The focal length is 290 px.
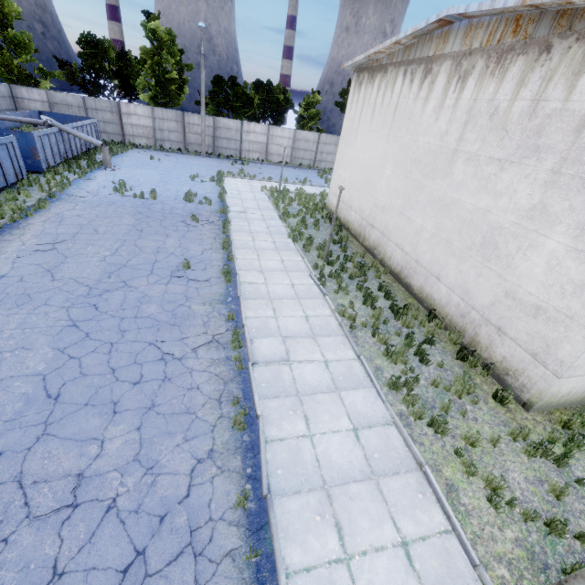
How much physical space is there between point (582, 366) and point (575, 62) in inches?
270

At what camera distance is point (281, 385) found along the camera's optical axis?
7.05 metres

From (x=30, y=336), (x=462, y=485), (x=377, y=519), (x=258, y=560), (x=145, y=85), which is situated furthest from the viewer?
(x=145, y=85)

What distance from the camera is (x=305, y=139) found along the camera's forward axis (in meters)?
33.2

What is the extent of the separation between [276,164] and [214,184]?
13.5 metres

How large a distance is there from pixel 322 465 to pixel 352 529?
1.07 metres

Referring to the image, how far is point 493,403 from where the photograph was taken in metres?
7.57

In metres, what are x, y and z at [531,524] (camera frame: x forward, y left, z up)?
(5.27, -4.30, -4.17)

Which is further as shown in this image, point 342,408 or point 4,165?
point 4,165

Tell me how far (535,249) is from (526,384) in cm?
345

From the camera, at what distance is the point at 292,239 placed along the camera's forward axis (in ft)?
46.9

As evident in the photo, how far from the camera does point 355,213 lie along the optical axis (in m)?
16.4

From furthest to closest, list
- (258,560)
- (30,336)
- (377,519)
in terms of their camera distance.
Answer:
(30,336) → (377,519) → (258,560)

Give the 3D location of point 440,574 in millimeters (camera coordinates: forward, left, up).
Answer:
(4469, -2255, -4308)

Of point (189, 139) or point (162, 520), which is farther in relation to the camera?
point (189, 139)

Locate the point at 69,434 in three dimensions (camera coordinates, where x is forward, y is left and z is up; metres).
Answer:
(5.38, 4.11, -2.61)

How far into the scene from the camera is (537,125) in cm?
725

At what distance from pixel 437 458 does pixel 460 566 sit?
174 centimetres

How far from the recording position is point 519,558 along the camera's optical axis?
4793mm

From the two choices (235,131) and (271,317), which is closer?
(271,317)

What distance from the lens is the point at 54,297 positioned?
8.50m

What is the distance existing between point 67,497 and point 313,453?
4.11 m

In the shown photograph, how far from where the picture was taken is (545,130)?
7.09 meters
